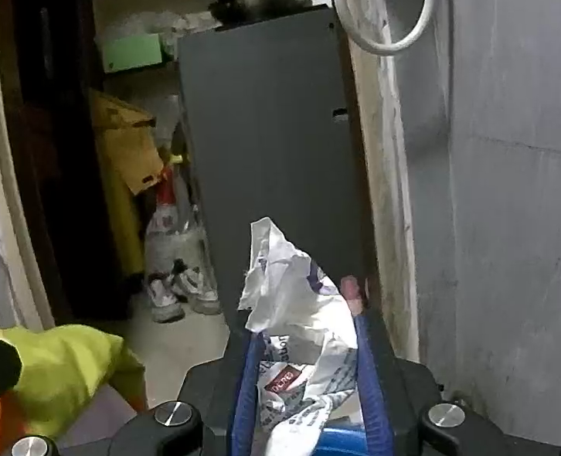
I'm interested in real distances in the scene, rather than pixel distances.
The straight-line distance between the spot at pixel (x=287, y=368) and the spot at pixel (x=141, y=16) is 81.0 inches.
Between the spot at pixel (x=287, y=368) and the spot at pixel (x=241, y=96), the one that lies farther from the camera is the spot at pixel (x=241, y=96).
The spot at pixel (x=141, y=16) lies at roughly 72.4 inches from the camera.
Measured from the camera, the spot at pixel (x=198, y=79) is 42.7 inches away.
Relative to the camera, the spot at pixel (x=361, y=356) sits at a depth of 4.1 inches.
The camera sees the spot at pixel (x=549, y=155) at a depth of 20.8 inches.
